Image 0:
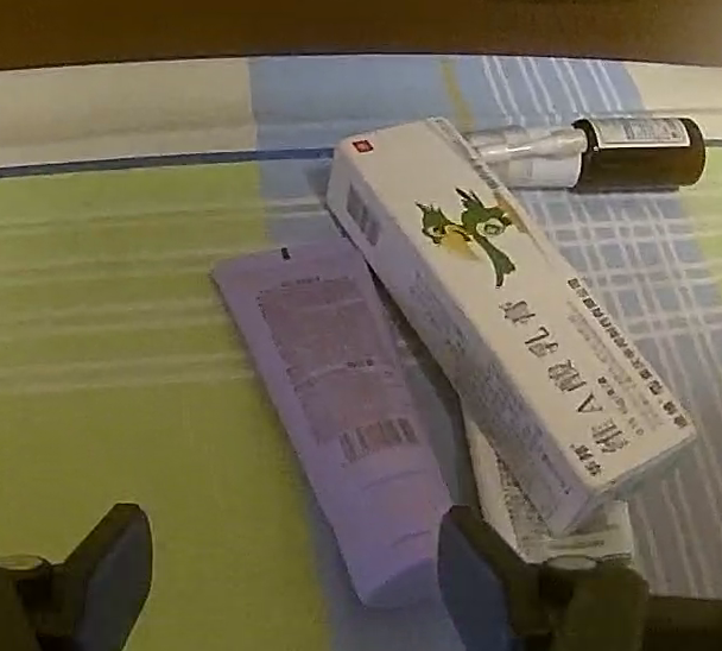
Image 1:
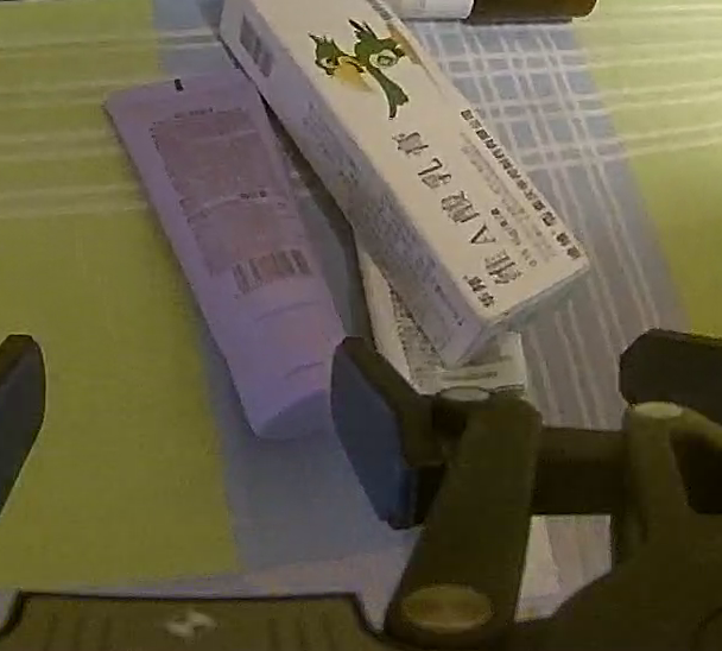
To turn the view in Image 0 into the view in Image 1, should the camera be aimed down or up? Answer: down
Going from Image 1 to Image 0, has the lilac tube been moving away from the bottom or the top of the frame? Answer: the top
